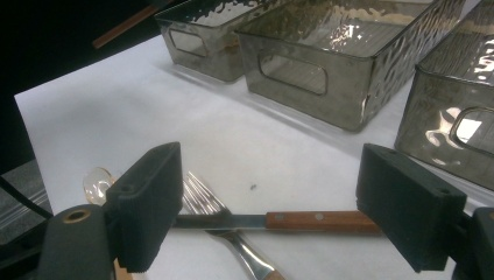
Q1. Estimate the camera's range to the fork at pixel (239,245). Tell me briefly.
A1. From the viewpoint of this photo, the fork at pixel (239,245) is 176 mm away.

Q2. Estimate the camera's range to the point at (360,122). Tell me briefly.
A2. From the viewpoint of this photo, the point at (360,122) is 228 mm away.

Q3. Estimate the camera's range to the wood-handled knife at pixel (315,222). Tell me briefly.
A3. From the viewpoint of this photo, the wood-handled knife at pixel (315,222) is 170 mm away.

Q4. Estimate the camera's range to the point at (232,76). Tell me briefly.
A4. From the viewpoint of this photo, the point at (232,76) is 338 mm away.

